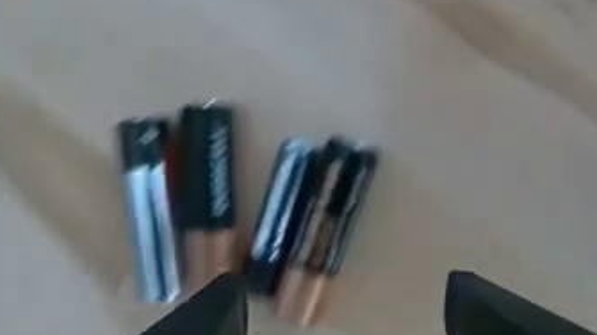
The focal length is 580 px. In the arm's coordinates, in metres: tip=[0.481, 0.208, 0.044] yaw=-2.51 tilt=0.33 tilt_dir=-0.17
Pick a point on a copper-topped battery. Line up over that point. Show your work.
Copper-topped battery: at (346, 166)
Where the gripper would land: (380, 246)
Offset right in the image: about -0.009 m
Offset up in the image: about 0.021 m
Image right, in the arm's axes = (cos(yaw), sin(yaw)) = (cos(-2.51), sin(-2.51)) = (-0.807, -0.590)
Image up, in the arm's axes = (-sin(yaw), cos(yaw)) = (0.590, -0.807)
Move = offset right * image right + offset up * image up = -0.009 * (-0.807, -0.590) + 0.021 * (0.590, -0.807) = (0.020, -0.012) m
Goal = tip + move = (0.481, 0.208) + (0.020, -0.012) = (0.501, 0.196) m
Length of the move = sqrt(0.020^2 + (-0.012)^2) = 0.023 m
Already lined up (within 0.02 m)? 0.023 >= 0.02, so no
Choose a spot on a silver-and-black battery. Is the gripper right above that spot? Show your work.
Silver-and-black battery: at (143, 132)
Where the gripper would land: (380, 246)
Offset right in the image: about -0.063 m
Offset up in the image: about 0.030 m
Image right, in the arm's axes = (cos(yaw), sin(yaw)) = (cos(-2.51), sin(-2.51)) = (-0.807, -0.590)
Image up, in the arm's axes = (-sin(yaw), cos(yaw)) = (0.590, -0.807)
Move = offset right * image right + offset up * image up = -0.063 * (-0.807, -0.590) + 0.030 * (0.590, -0.807) = (0.069, 0.013) m
Goal = tip + move = (0.481, 0.208) + (0.069, 0.013) = (0.550, 0.221) m
Length of the move = sqrt(0.069^2 + 0.013^2) = 0.070 m
Lined up (within 0.02 m)? 0.070 >= 0.02, so no
